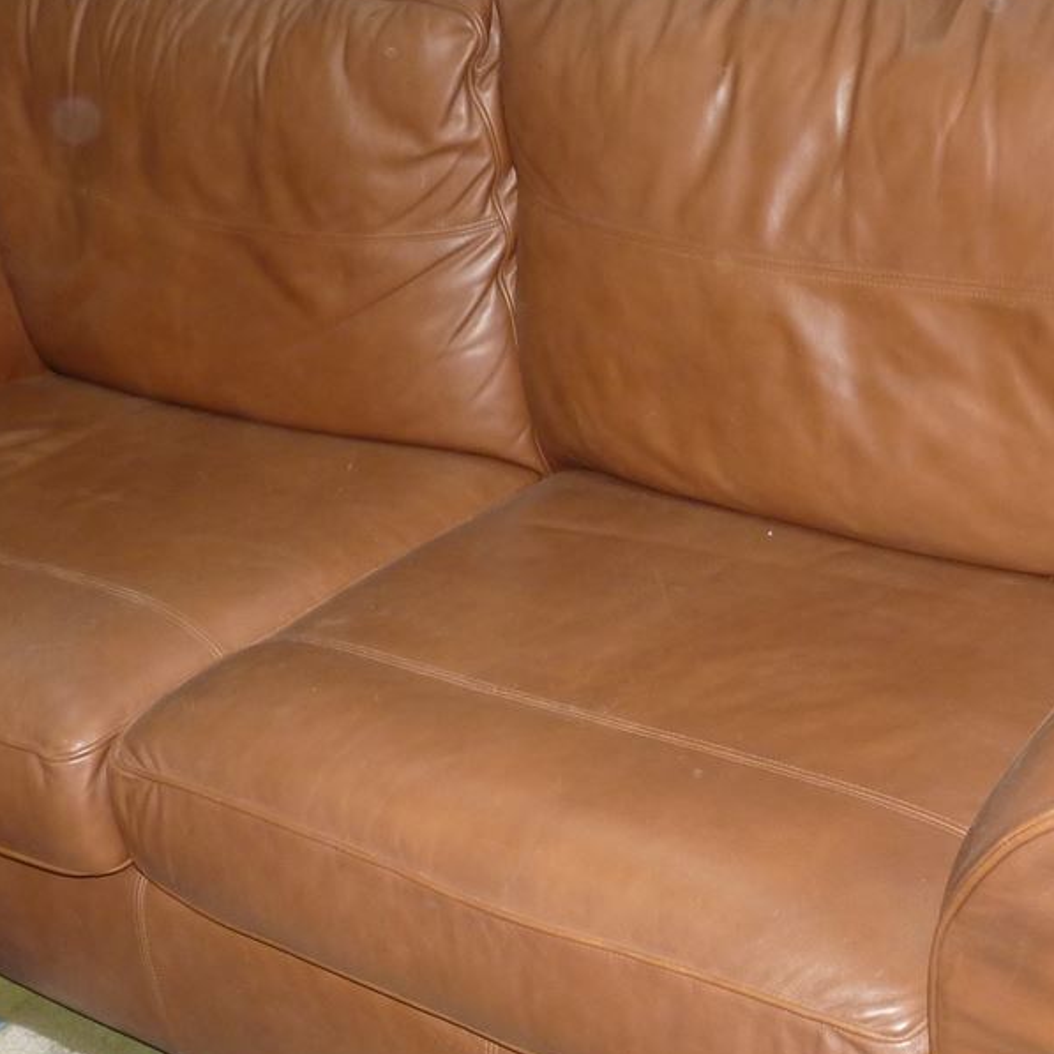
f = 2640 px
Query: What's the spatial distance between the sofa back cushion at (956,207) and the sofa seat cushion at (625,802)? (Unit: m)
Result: 0.61 m
